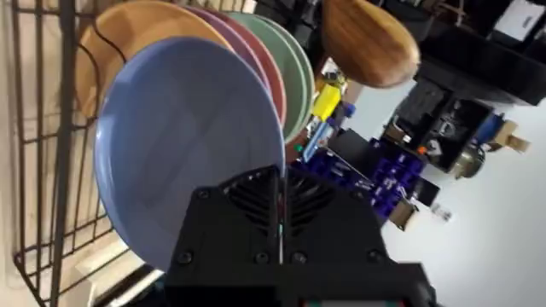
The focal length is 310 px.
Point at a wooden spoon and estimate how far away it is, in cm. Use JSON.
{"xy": [370, 45], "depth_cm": 22.2}
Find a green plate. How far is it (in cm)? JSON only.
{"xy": [285, 56], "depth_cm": 32.9}
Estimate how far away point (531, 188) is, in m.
3.892
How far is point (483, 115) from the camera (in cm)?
381.2
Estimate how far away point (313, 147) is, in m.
2.252
